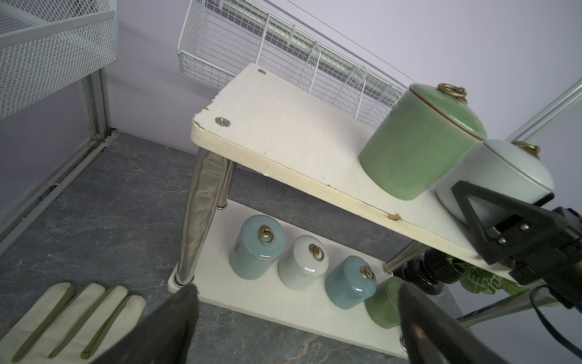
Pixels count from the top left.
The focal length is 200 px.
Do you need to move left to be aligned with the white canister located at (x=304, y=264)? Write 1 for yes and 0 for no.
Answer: 0
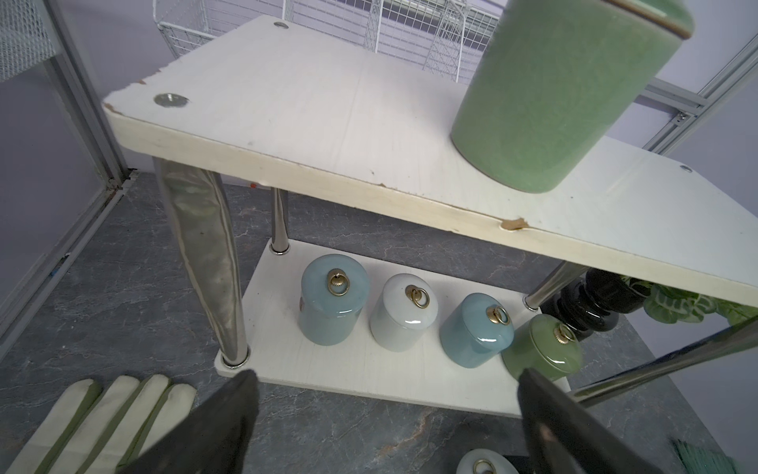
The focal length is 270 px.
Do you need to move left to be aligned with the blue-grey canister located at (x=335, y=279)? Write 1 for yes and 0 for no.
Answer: 1
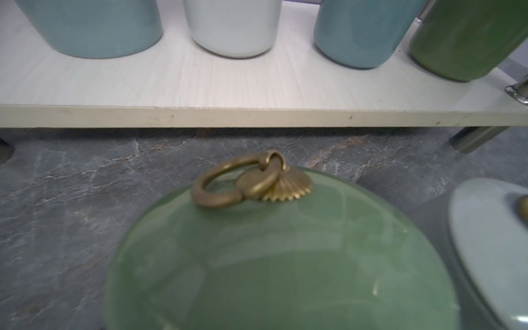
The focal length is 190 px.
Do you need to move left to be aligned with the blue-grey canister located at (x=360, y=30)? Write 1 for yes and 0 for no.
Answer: 0
